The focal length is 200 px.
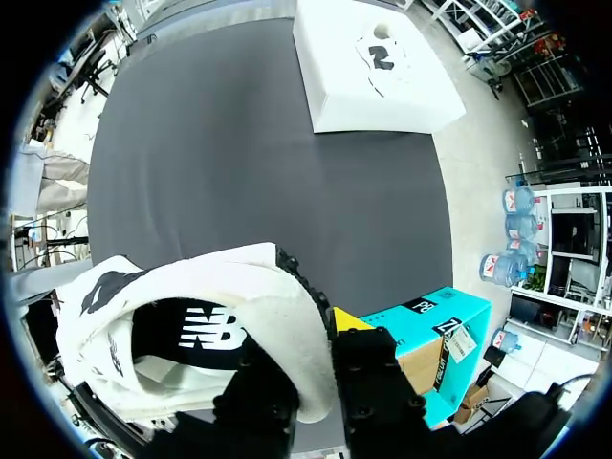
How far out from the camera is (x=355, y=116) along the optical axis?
0.306m

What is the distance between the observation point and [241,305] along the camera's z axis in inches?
2.87

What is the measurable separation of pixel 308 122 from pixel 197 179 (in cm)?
25.0

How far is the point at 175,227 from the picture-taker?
326mm

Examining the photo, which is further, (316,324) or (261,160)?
(261,160)

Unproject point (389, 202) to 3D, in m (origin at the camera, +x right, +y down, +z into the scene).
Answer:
(0.145, -0.069, 0.400)

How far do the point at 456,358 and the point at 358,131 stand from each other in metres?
0.628

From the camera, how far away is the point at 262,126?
0.348 m

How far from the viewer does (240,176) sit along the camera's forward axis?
1.137 ft

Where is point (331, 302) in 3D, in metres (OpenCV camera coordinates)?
(0.022, 0.134, 0.386)

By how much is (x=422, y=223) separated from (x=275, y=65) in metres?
0.512

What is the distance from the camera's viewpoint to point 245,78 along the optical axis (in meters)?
0.333

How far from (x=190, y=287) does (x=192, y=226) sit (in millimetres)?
325

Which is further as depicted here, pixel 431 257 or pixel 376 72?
pixel 431 257

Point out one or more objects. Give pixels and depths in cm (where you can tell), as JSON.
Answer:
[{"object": "white box", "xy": [373, 68], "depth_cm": 23.5}, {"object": "shoe", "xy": [191, 316]}]

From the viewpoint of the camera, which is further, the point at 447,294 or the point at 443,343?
the point at 443,343

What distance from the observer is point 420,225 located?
0.417 meters

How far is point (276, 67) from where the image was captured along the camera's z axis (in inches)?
13.49
